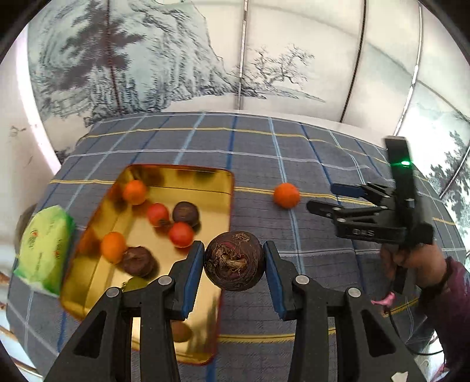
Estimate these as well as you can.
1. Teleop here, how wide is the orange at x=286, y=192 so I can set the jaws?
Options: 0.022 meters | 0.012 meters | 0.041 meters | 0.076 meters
0.041 meters
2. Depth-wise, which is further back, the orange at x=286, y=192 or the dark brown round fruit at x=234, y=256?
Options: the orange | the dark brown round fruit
the orange
